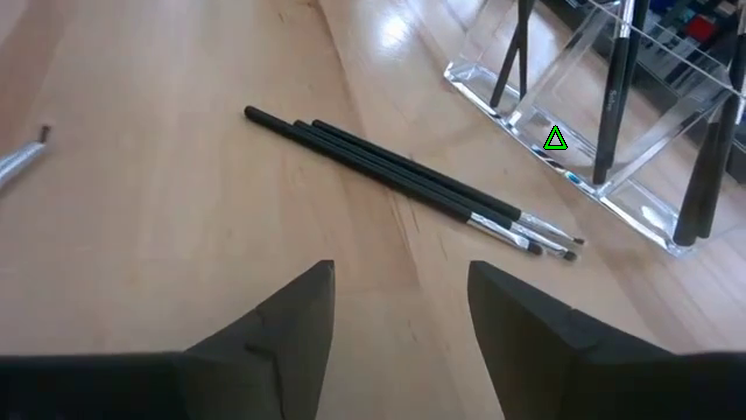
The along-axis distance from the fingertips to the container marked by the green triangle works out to 16.7 cm.
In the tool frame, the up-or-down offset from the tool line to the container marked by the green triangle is 1.3 cm up.
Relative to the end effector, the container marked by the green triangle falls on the right.
